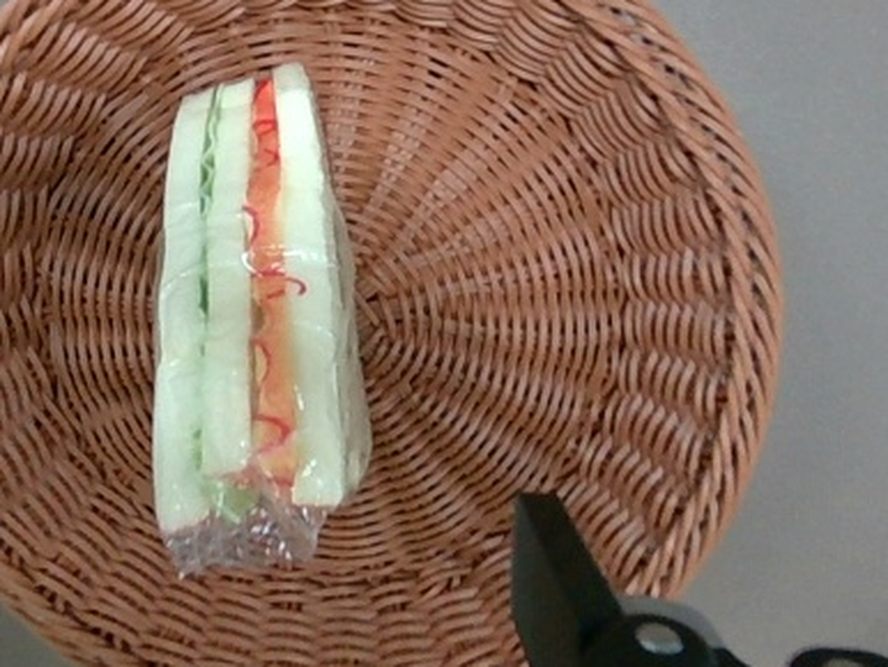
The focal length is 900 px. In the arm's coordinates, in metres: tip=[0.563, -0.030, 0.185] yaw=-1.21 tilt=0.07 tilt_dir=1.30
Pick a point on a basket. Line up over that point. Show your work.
Basket: pixel (594, 256)
Going straight down, the gripper lands at: (289, 392)
Offset right in the image ~ 0.101 m
Offset up in the image ~ 0.019 m
Image right, in the arm's axes = (cos(yaw), sin(yaw)) = (cos(-1.21), sin(-1.21)) = (0.353, -0.936)
Image up, in the arm's axes = (-sin(yaw), cos(yaw)) = (0.936, 0.353)
Move = offset right * image right + offset up * image up = 0.101 * (0.353, -0.936) + 0.019 * (0.936, 0.353) = (0.053, -0.088) m
Goal = tip + move = (0.563, -0.030) + (0.053, -0.088) = (0.616, -0.118) m
Distance to move = sqrt(0.053**2 + (-0.088)**2) = 0.103 m
Lined up already (within 0.02 m)? 0.103 >= 0.02, so no
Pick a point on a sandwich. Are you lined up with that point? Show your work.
Sandwich: pixel (254, 316)
Going straight down, the gripper lands at: (289, 392)
Offset right in the image ~ -0.011 m
Offset up in the image ~ 0.017 m
Image right, in the arm's axes = (cos(yaw), sin(yaw)) = (cos(-1.21), sin(-1.21)) = (0.353, -0.936)
Image up, in the arm's axes = (-sin(yaw), cos(yaw)) = (0.936, 0.353)
Move = offset right * image right + offset up * image up = -0.011 * (0.353, -0.936) + 0.017 * (0.936, 0.353) = (0.012, 0.016) m
Goal = tip + move = (0.563, -0.030) + (0.012, 0.016) = (0.575, -0.014) m
Distance to move = sqrt(0.012**2 + 0.016**2) = 0.02000 m
Lined up (within 0.02 m)? 0.02000 >= 0.02, so no
